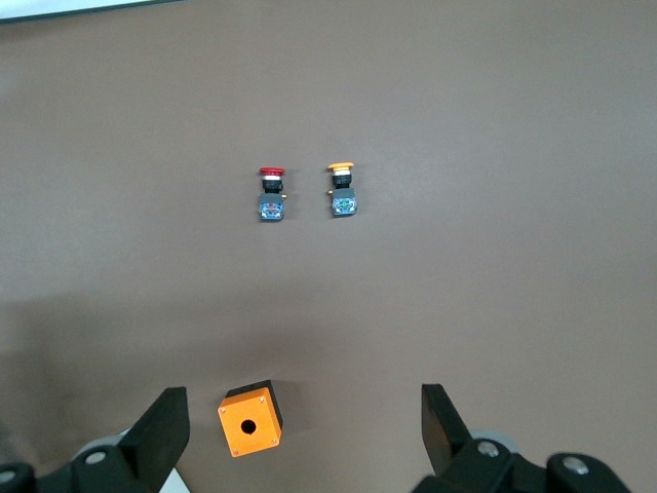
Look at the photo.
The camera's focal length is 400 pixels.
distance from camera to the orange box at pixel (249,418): 57.1 cm.
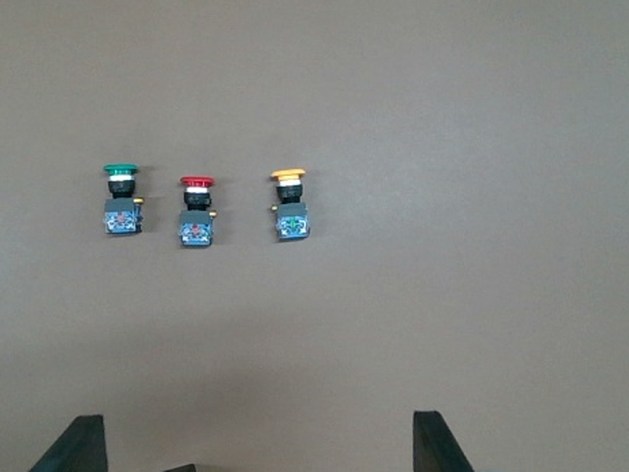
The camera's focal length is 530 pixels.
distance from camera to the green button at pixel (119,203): 57.1 cm.
